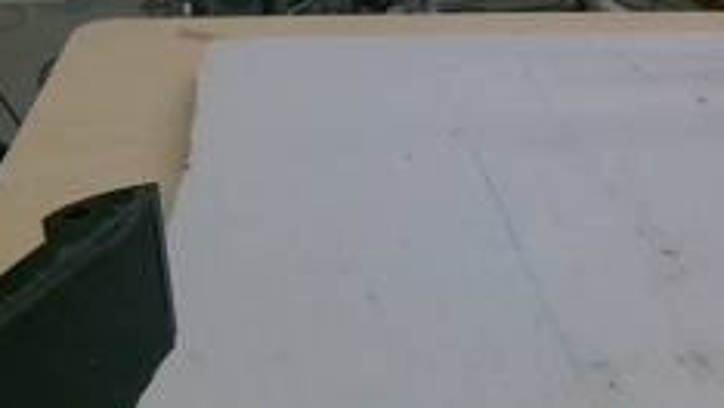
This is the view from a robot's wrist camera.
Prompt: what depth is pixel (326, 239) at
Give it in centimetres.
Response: Approx. 26.8 cm.

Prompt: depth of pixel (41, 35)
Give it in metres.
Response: Approx. 2.015 m.

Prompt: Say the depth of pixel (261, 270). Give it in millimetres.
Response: Approx. 253 mm.

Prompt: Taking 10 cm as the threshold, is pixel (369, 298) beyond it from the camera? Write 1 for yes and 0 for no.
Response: 1

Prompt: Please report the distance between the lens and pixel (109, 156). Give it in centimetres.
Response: Approx. 34.4 cm.

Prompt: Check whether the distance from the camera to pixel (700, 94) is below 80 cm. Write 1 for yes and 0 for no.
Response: 1

